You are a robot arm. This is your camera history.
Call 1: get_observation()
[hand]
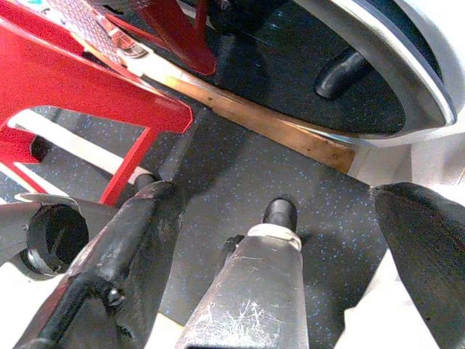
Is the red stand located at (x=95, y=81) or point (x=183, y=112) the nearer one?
The red stand located at (x=95, y=81).
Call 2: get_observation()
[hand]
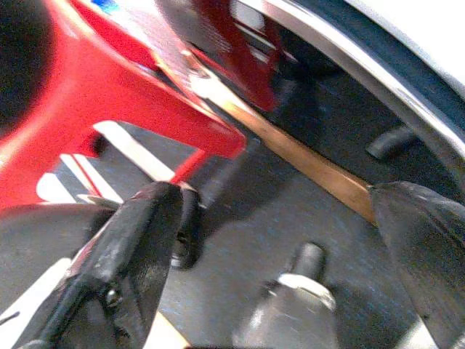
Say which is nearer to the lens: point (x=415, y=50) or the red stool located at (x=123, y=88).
Point (x=415, y=50).
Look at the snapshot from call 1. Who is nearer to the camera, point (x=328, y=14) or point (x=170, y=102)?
Point (x=328, y=14).
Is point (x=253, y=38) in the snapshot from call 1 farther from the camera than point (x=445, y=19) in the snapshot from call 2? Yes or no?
Yes.
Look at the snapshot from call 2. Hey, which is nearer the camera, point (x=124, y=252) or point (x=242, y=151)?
Point (x=124, y=252).
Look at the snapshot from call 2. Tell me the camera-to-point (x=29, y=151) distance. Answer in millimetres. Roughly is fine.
328 millimeters.
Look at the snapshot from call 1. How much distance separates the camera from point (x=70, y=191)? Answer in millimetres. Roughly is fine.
731 millimeters.
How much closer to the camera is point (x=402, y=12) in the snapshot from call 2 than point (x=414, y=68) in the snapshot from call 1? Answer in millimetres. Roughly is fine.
40 millimeters.
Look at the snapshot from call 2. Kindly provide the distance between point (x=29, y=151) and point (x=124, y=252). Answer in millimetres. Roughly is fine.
340 millimeters.
